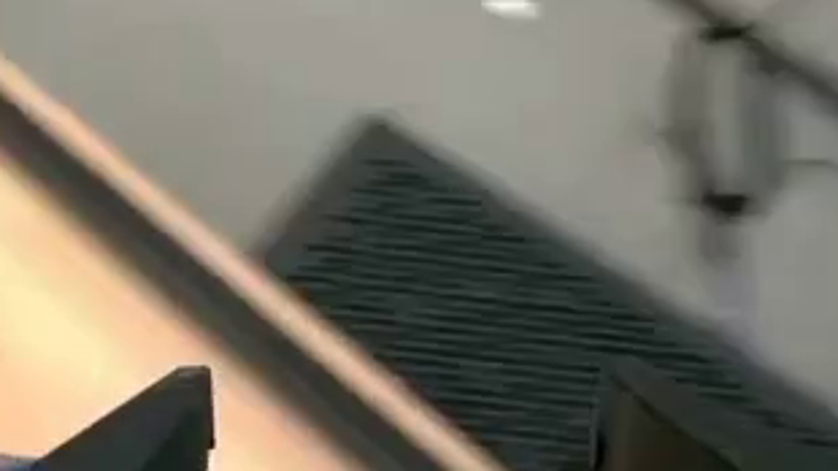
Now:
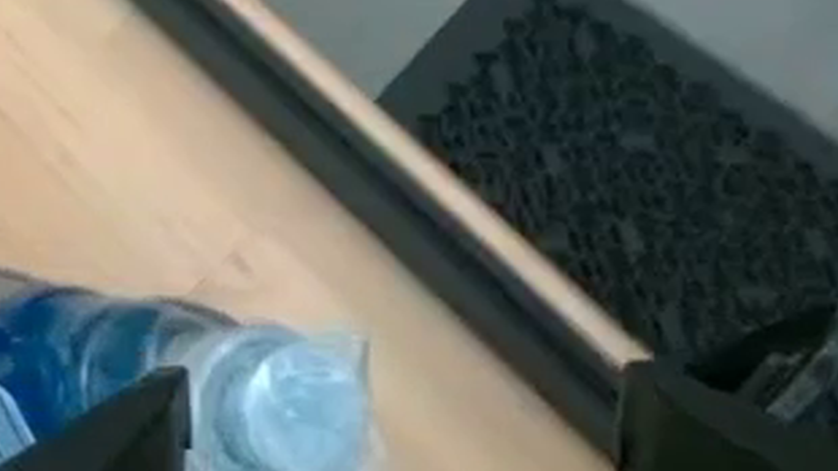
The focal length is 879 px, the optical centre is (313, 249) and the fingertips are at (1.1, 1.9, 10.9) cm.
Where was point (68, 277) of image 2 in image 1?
out of view
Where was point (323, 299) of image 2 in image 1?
[238, 451]
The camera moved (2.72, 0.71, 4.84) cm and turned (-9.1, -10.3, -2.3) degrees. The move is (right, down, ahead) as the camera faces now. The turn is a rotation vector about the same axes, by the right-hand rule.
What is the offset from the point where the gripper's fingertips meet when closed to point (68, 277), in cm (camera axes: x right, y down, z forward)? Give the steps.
In image 1: out of view, so can't triangulate
Estimated depth ≈ 30.1 cm
Right of the camera = (x − centre x) × depth ÷ focal length = (68 − 313) × 30.1 ÷ 879 = -8.4 cm
Down from the camera = (y − centre y) × depth ÷ focal length = (277 − 249) × 30.1 ÷ 879 = 1.0 cm
Offset = (right, down, depth) − fingertips = (-8.4, 1.0, 30.1) − (1.1, 1.9, 10.9) = (-9.5, -0.9, 19.2) cm
If I closed now, would that point be between the fingertips? no
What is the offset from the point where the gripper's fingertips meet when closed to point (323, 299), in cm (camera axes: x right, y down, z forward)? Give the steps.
In image 1: (238, 451)
Lens distortion: small
Without the rotation = (238, 451) rotated by (9.1, 10.3, 2.3) degrees = (392, 308)
Disparity in x = 392 − 323 = 69 px
Pixels from centre = 392 − 313 = 79 px
Depth = (focal length × move right − pixels from centre × move ahead) ÷ disparity = (879 × 2.72 − 79 × 4.84) ÷ 69 = (2390.88 − 382.36) ÷ 69 = 2008.52 ÷ 69 = 29.1 cm
Right of the camera = (x − centre x) × depth ÷ focal length = (323 − 313) × 29.1 ÷ 879 = 0.3 cm
Down from the camera = (y − centre y) × depth ÷ focal length = (299 − 249) × 29.1 ÷ 879 = 1.7 cm
Offset = (right, down, depth) − fingertips = (0.3, 1.7, 29.1) − (1.1, 1.9, 10.9) = (-0.8, -0.2, 18.2) cm
If I closed now, would that point be between the fingertips? no
